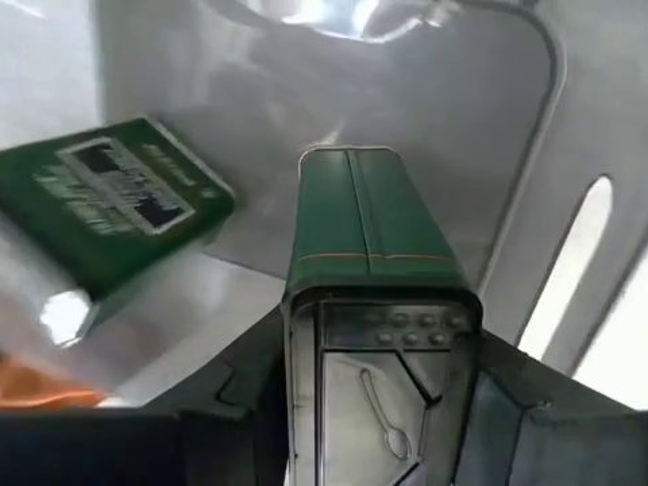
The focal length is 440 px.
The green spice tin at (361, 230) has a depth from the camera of 8.7 centimeters.
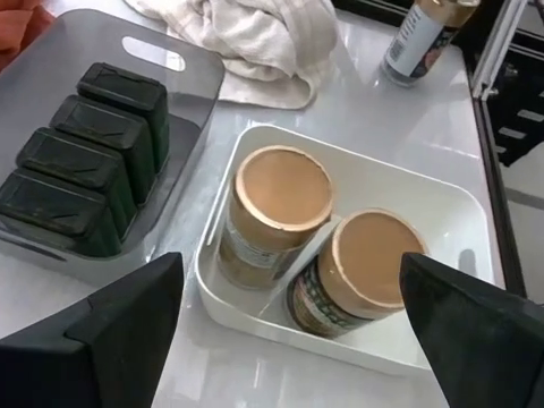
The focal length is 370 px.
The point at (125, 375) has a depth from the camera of 6.9 centimeters.
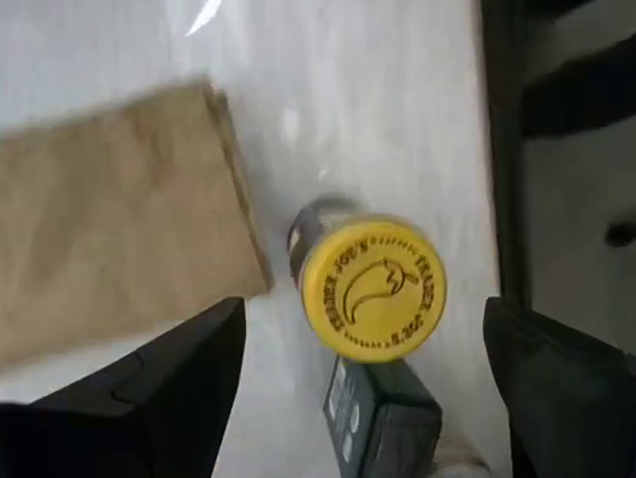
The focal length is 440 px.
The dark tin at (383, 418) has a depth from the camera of 18.8 centimeters.
